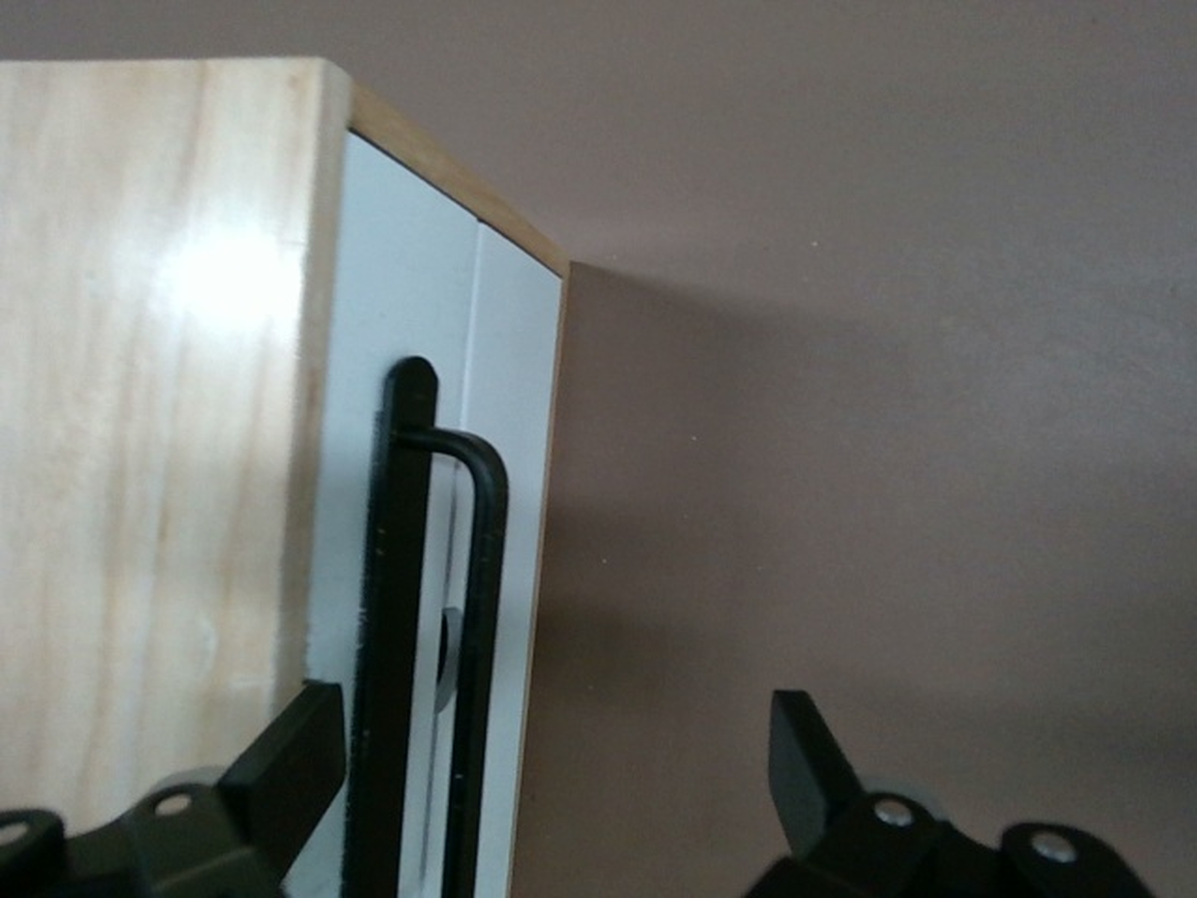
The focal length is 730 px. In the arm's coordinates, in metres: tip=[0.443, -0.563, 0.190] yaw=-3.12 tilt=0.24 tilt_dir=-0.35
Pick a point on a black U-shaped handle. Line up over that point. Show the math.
Black U-shaped handle: at (408, 440)
Spot straight below the gripper: (676, 581)
Offset right in the image ≈ -0.054 m
Offset up in the image ≈ 0.067 m
Image right, in the arm's axes = (cos(yaw), sin(yaw)) = (cos(-3.12), sin(-3.12)) = (-1.000, -0.022)
Image up, in the arm's axes = (-sin(yaw), cos(yaw)) = (0.022, -1.000)
Move = offset right · image right + offset up · image up = -0.054 · (-1.000, -0.022) + 0.067 · (0.022, -1.000) = (0.055, -0.066) m
Goal = tip + move = (0.443, -0.563) + (0.055, -0.066) = (0.498, -0.629) m
Distance to move = √(0.055² + (-0.066)²) = 0.086 m
Already lined up (within 0.02 m)? 0.086 ≥ 0.02, so no
